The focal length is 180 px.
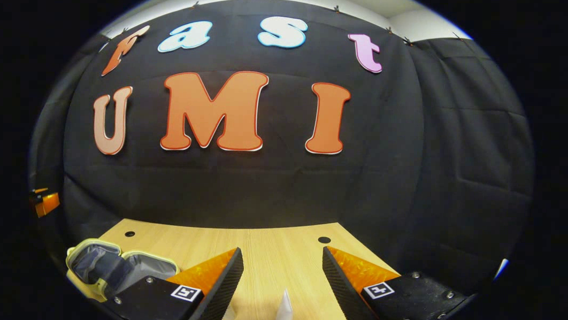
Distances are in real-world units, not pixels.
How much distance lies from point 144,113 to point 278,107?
507 millimetres

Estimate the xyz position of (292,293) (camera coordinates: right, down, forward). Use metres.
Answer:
(0.027, 0.401, 0.325)

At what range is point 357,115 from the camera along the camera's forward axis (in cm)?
65.0

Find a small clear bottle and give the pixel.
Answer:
[229,313]

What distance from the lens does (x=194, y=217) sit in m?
0.604

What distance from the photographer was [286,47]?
512 millimetres

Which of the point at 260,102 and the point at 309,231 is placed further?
the point at 309,231

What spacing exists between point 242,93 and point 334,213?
69.4cm

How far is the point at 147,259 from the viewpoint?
296 millimetres

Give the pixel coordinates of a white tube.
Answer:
(284, 309)

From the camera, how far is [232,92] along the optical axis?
51.5 cm

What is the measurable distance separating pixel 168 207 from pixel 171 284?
67.1cm

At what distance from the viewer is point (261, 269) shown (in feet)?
1.389

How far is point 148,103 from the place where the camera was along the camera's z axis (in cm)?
45.0

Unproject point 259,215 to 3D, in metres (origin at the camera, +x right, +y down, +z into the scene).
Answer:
(-0.100, 0.260, 0.666)

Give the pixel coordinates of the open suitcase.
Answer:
(106, 261)

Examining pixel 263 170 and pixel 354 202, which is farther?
pixel 354 202

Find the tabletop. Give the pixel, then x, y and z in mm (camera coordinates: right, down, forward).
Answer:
[191, 242], at (-354, 352, 514)

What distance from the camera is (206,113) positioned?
515 millimetres

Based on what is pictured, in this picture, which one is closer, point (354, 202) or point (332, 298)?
point (332, 298)

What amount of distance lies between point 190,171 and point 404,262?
118.1cm
